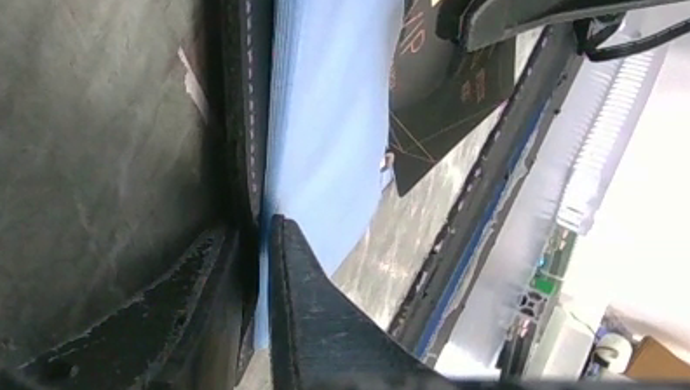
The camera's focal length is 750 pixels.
- Would you say the spot at (74,168) is behind the spot at (387,208), depth-wise, from the camera's view? True or false?
= false
- distance camera the spot at (25,338)
Answer in mm. A rough figure will do.
= 108
- Depth to the spot at (598,21), please. Answer in mm. A rough figure will do.
= 456
- Say the depth of the spot at (257,11). Answer in mm. A rough figure will do.
= 117
- How far into the scene is the spot at (157,136), counting from the camera? Answer in mm. A rough figure will do.
= 118
